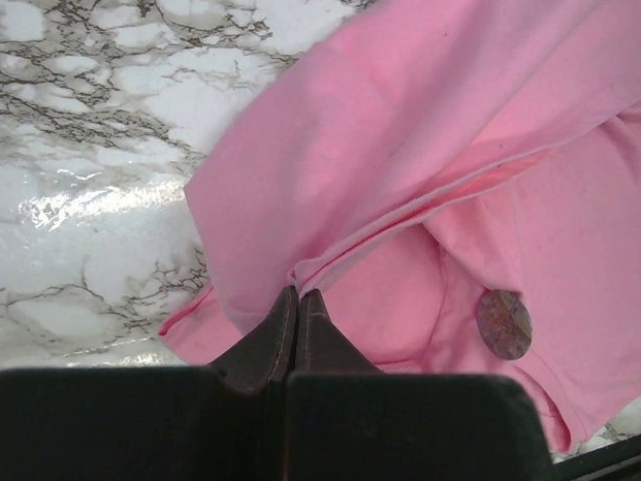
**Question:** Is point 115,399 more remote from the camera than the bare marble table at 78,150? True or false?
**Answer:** False

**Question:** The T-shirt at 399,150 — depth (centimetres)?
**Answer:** 23.0 centimetres

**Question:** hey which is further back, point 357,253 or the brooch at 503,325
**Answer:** The brooch at 503,325

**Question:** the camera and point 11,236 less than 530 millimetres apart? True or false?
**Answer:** True

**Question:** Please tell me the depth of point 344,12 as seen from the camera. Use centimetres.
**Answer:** 26.7 centimetres

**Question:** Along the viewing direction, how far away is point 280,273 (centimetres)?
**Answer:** 23.5 centimetres

